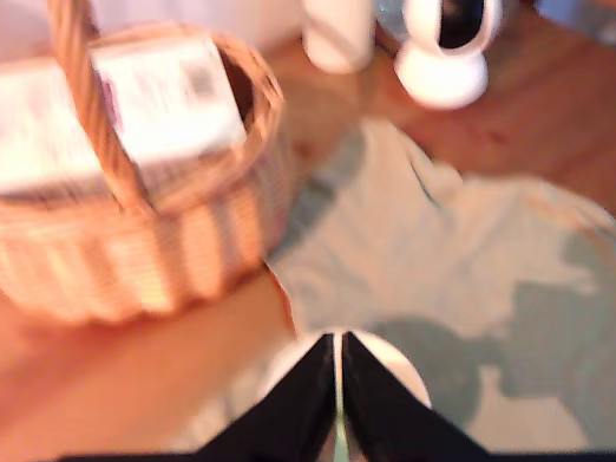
Q1. Camera distance of the spot at (x=73, y=162)? (in inches) Tell me briefly.
A1. 11.9 inches or so.

Q2. Camera distance of the spot at (x=401, y=457)? (in inches) Tell me briefly.
A2. 2.8 inches or so.

Q3. Camera distance of the spot at (x=142, y=433)? (in inches) Tell me briefly.
A3. 12.8 inches or so.

Q4. Camera distance of the spot at (x=319, y=443)? (in inches) Tell me briefly.
A4. 3.6 inches or so.

Q5. Camera distance of the spot at (x=310, y=258)? (in inches) Tell me briefly.
A5. 15.6 inches or so.

Q6. Camera distance of the spot at (x=390, y=23)? (in inches) Tell me briefly.
A6. 21.3 inches or so.

Q7. Checking: how far is the spot at (x=142, y=433) from the spot at (x=310, y=258)? (in inches) Tell me briefly.
A7. About 6.3 inches, straight-line.

Q8. Say the depth of the spot at (x=135, y=208). (in inches) Tell me briefly.
A8. Somewhere near 10.9 inches.

